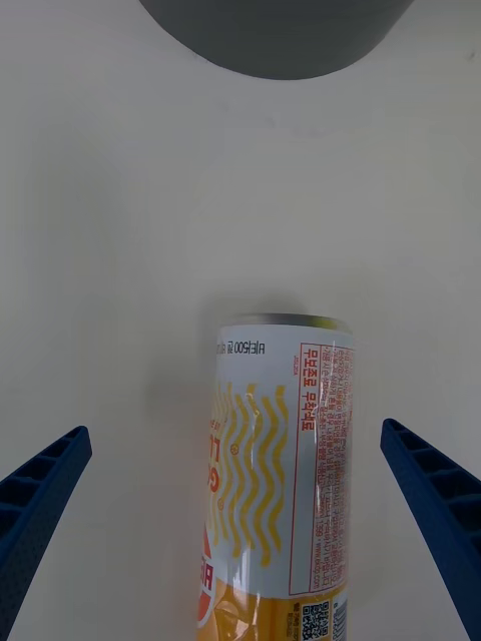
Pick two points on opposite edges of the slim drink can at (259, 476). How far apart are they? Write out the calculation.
Physical span ≈ 4.8 cm
Edges: (209, 475), (349, 479)
Span in the image = √((349 − 209)² + (479 − 475)²) = 140 px
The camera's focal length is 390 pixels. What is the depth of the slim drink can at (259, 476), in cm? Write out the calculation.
Distance from the camera = focal length × physical span ÷ span in the image = 390 × 4.8 ÷ 140 = 13.4 cm
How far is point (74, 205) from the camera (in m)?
0.17
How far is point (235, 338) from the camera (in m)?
0.14
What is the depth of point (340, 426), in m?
0.13
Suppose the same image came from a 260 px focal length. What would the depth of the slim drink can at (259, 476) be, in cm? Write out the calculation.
Distance from the camera = focal length × physical span ÷ span in the image = 260 × 4.8 ÷ 140 = 8.9 cm
